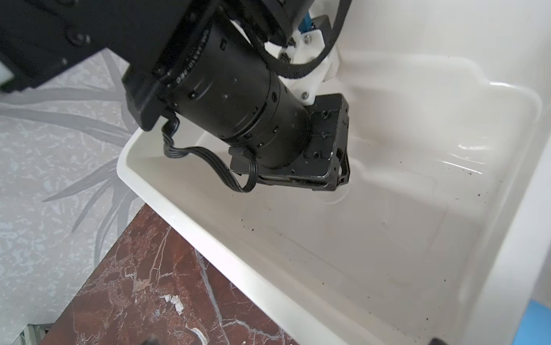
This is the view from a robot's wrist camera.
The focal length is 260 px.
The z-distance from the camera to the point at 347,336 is 11.2 centimeters.
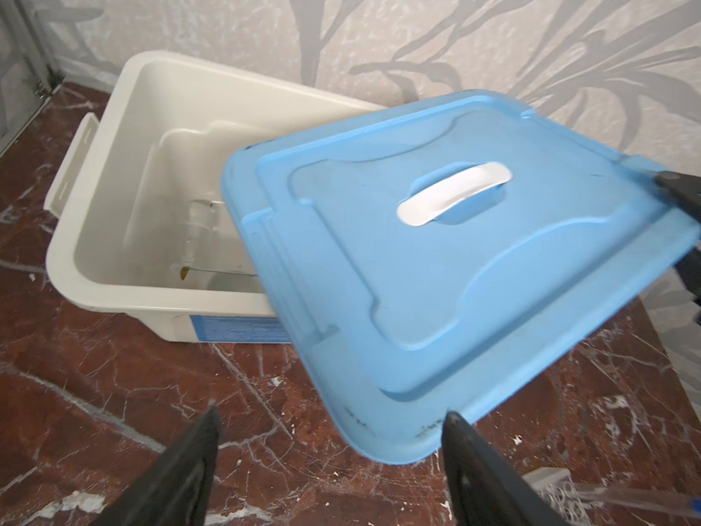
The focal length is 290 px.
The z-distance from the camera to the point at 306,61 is 43.8 centimeters.
